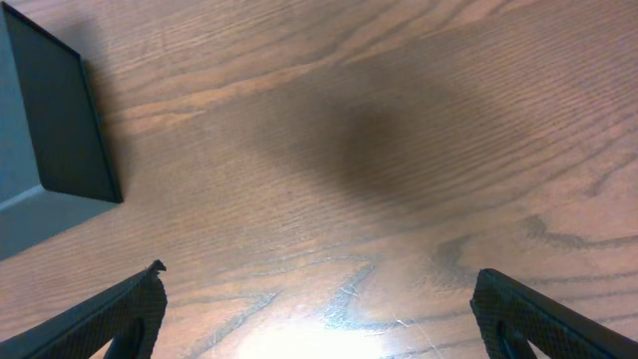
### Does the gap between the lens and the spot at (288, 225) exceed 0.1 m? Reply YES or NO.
YES

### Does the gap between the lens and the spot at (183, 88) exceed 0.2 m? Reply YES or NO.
YES

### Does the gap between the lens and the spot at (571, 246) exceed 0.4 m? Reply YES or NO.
NO

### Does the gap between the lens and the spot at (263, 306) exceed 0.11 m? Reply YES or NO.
YES

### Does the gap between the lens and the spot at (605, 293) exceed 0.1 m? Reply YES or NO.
YES

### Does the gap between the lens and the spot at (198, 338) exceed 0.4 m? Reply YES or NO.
NO

